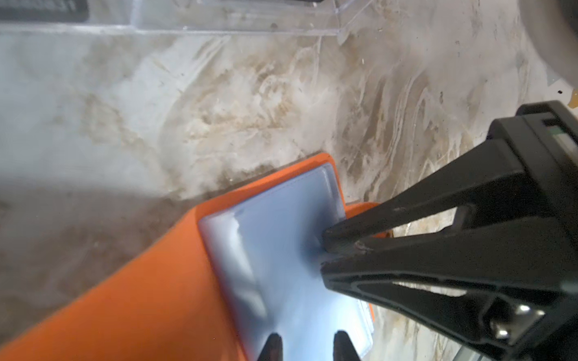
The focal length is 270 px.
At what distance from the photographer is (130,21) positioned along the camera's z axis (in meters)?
0.095

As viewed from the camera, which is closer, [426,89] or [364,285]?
[364,285]

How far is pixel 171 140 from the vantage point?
0.100 m

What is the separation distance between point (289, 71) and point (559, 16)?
0.318 feet

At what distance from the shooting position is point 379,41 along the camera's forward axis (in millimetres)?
170

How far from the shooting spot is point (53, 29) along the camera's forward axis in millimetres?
84

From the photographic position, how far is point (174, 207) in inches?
3.90

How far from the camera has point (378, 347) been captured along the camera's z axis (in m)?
0.162

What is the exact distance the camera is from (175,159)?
0.100m

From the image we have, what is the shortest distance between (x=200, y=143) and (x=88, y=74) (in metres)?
0.036

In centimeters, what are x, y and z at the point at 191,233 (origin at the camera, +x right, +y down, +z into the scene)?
(-3.4, 1.8, 9.9)

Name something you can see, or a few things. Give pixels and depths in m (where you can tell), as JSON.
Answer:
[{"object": "clear tiered stand", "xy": [238, 18]}, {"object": "top sleeve", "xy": [281, 268], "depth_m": 0.115}]

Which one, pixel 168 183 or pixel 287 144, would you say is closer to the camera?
pixel 168 183

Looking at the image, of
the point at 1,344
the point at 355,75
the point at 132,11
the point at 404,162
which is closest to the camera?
the point at 1,344

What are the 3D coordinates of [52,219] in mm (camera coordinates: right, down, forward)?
(-66, 10, 81)

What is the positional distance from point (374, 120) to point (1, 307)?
0.553 ft

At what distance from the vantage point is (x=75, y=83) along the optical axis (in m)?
0.086

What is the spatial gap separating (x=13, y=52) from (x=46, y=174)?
30 mm
